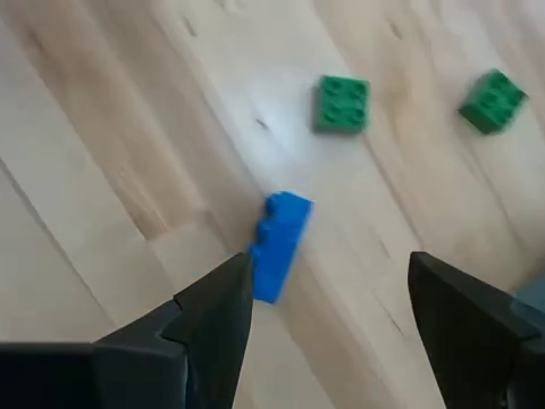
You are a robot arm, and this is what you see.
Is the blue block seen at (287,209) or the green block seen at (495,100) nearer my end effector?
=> The blue block.
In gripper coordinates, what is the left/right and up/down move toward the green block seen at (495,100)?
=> Right 12.9 cm; up 3.5 cm.
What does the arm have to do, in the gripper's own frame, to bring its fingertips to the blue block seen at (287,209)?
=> Left 1.4 cm; down 2.2 cm; forward 10.6 cm.
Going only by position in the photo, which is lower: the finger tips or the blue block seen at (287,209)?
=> The finger tips.
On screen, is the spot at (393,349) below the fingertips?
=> Yes.
